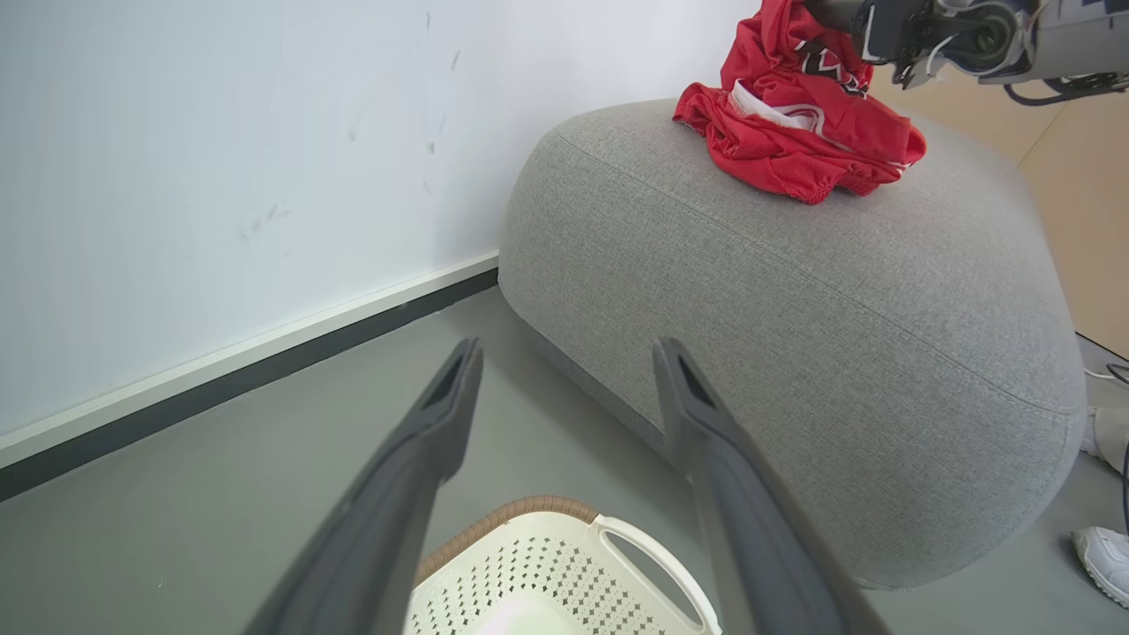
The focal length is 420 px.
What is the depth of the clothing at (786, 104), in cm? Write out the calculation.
Real size ≈ 17.0 cm
Edge pixels: (733, 47), (869, 192)
Apparent size = √((869 − 733)² + (192 − 47)²) = 199 px
Depth = focal length × real size / apparent size = 420 × 17.0 / 199 = 35.9 cm
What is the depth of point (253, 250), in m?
0.400
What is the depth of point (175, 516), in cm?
37.5
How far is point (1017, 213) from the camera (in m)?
0.454
